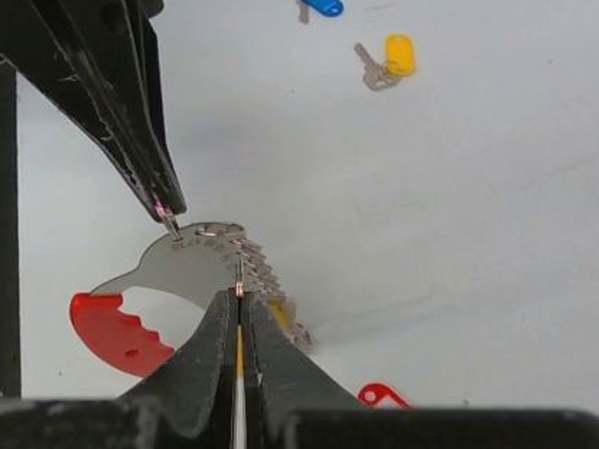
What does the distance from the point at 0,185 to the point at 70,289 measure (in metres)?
0.112

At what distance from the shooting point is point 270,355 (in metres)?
0.098

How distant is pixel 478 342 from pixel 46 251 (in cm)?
27.8

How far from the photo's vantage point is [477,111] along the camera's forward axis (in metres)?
0.435

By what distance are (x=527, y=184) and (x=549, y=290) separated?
0.263 ft

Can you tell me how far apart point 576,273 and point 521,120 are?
0.412ft

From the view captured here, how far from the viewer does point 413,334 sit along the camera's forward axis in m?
0.340

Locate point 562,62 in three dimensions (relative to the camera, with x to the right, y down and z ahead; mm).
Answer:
(204, -126, 464)

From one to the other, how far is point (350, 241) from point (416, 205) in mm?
54

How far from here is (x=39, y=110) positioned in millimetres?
424

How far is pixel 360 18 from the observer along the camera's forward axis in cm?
48.7

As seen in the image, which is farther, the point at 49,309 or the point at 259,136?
the point at 259,136

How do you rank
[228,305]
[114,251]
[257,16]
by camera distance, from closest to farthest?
[228,305] → [114,251] → [257,16]

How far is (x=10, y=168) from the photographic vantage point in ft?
1.317

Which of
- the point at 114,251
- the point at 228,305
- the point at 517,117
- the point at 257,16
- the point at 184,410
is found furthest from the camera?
the point at 257,16

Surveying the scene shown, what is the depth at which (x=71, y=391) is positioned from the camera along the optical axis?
313mm

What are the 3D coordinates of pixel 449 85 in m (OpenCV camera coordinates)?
(0.114, -0.106, 0.448)

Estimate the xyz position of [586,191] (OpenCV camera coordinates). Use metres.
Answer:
(0.193, -0.022, 0.400)

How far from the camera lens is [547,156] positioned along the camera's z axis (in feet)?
1.358

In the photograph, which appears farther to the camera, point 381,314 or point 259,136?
point 259,136

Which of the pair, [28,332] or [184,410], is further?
[28,332]

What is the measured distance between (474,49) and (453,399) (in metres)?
0.285

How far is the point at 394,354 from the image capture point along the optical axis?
1.093ft
